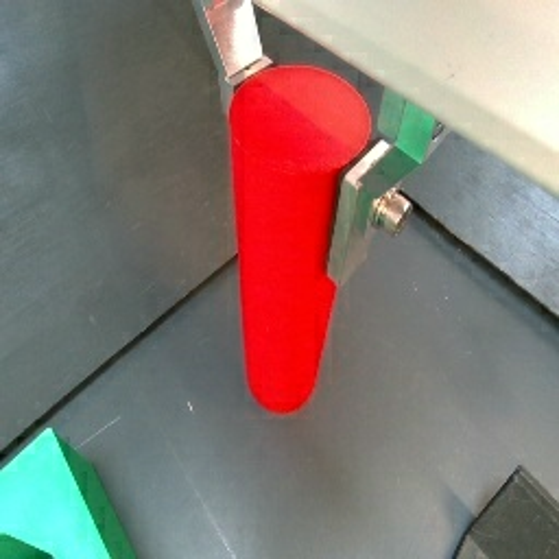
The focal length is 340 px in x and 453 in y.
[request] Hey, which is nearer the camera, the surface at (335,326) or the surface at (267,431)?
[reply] The surface at (267,431)
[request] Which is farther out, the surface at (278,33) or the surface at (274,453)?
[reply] The surface at (278,33)
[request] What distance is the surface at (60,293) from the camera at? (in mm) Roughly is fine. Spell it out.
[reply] Two hundred thirteen millimetres
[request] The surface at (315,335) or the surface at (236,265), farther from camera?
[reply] The surface at (236,265)
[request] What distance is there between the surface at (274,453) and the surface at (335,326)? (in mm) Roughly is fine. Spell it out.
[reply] Eighty-three millimetres
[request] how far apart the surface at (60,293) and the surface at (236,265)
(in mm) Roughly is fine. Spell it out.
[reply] One hundred twenty-five millimetres
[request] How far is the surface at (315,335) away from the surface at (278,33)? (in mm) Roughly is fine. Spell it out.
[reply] Two hundred three millimetres
